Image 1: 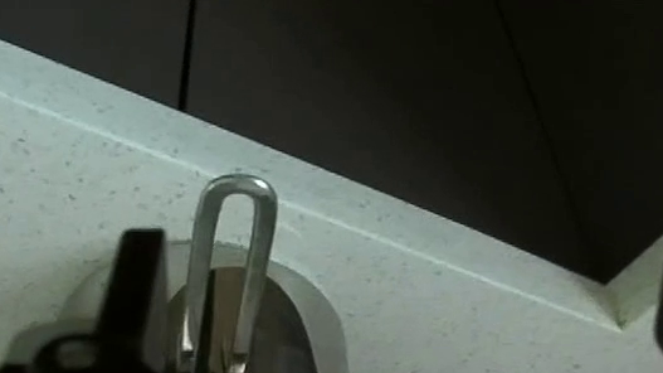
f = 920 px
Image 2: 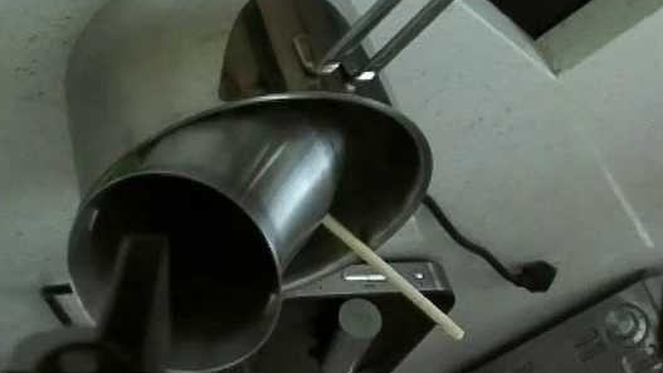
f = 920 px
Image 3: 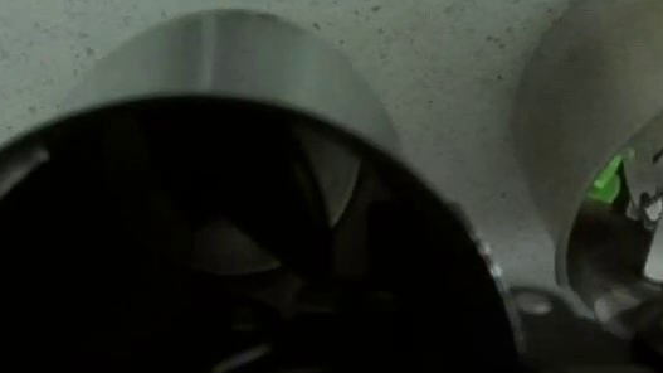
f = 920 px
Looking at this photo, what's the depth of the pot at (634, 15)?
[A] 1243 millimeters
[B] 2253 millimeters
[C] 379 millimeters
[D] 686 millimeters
C

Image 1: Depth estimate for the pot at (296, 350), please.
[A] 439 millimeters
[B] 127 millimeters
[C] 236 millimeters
A

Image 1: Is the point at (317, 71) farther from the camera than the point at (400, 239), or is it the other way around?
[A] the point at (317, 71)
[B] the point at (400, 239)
A

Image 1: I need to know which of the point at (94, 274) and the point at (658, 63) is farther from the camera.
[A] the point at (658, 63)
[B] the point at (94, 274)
A

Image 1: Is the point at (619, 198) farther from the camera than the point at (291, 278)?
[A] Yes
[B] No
A

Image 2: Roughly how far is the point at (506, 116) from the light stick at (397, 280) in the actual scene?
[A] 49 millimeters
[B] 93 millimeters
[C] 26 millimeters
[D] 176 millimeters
D

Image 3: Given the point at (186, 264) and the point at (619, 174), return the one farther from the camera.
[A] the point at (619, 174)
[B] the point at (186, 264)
A

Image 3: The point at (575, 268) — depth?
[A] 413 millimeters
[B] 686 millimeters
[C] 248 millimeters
A

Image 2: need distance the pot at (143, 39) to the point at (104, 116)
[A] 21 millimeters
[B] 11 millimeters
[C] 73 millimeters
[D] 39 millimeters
D

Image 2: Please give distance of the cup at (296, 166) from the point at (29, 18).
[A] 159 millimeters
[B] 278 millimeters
A

